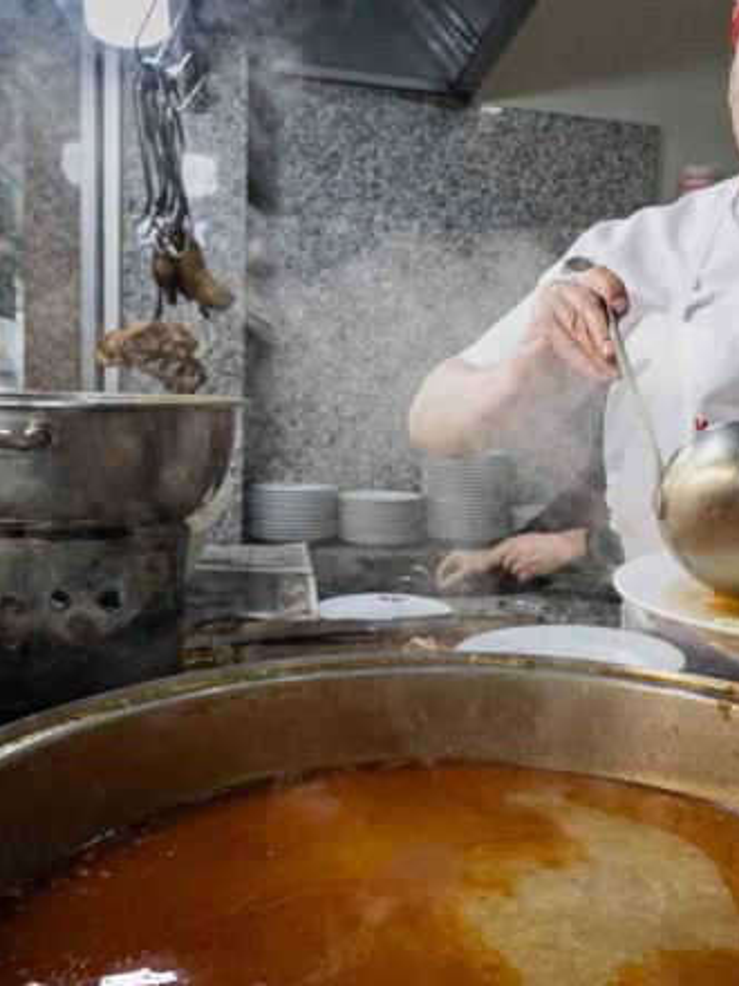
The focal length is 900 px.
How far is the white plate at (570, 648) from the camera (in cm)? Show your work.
Edge pixels: (462, 640), (686, 661)
True size ≈ 31.8 cm
Size in pixels = √((686 − 462)² + (661 − 640)²) = 225 px
Depth = focal length × true size ÷ size in pixels = 900 × 31.8 ÷ 225 = 127.2 cm
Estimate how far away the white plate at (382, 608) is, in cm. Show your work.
Edge pixels: (313, 607), (451, 606)
True size ≈ 27.5 cm
Size in pixels = √((451 − 313)² + (607 − 606)²) = 138 px
Depth = focal length × true size ÷ size in pixels = 900 × 27.5 ÷ 138 = 179.3 cm
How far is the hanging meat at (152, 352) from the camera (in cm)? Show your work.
Edge pixels: (103, 336), (206, 379)
True size ≈ 26.6 cm
Size in pixels = √((206 − 103)² + (379 − 336)²) = 112 px
Depth = focal length × true size ÷ size in pixels = 900 × 26.6 ÷ 112 = 213.8 cm
